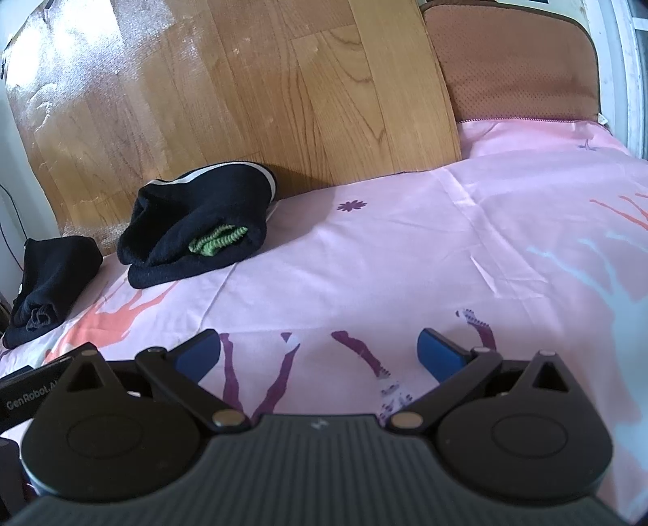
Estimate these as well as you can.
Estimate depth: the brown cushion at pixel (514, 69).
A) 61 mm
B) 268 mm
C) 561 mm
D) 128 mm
B

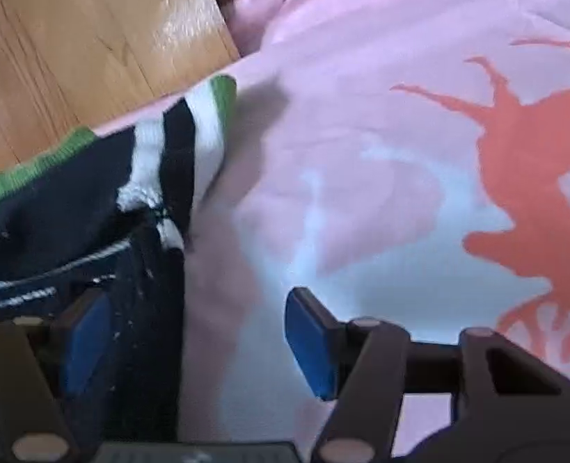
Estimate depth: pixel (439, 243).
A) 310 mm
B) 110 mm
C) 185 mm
C

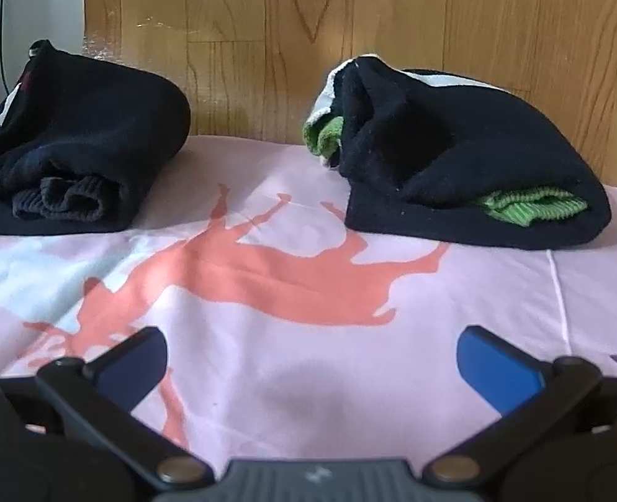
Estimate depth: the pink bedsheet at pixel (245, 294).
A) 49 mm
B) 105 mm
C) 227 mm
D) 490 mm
C

